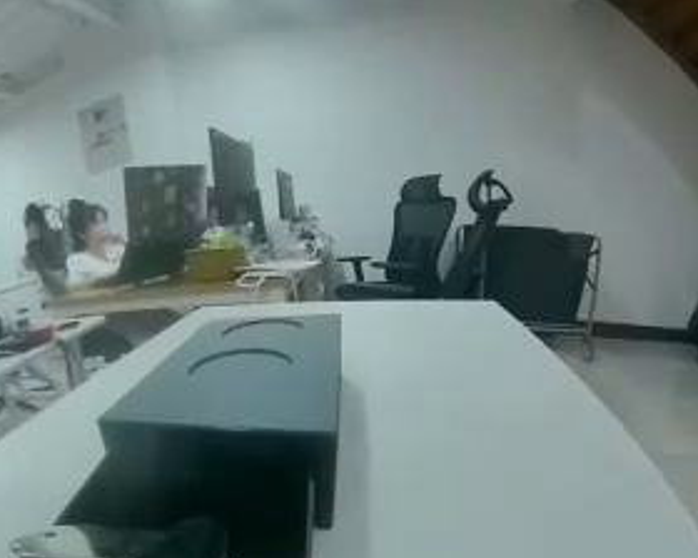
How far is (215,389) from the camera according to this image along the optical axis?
238 mm

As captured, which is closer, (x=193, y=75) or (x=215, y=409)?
(x=215, y=409)

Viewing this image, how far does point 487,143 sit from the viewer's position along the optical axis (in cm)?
351.5

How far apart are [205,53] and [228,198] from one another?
8.147 ft

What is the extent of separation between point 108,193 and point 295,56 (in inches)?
84.59

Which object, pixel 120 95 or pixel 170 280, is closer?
pixel 170 280

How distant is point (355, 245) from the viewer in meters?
3.56

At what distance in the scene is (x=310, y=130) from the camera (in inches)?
134.77

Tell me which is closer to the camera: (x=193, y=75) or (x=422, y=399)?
(x=422, y=399)

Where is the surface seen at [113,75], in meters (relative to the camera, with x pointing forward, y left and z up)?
(3.118, 1.990, 2.113)

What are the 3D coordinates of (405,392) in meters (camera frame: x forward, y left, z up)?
(0.412, -0.064, -0.117)

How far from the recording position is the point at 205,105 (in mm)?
3306

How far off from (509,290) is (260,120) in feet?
8.06

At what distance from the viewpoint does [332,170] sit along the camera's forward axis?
3.48 metres

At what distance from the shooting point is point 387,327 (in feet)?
2.14

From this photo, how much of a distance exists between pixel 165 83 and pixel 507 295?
337.1cm

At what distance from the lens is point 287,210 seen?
2.79m
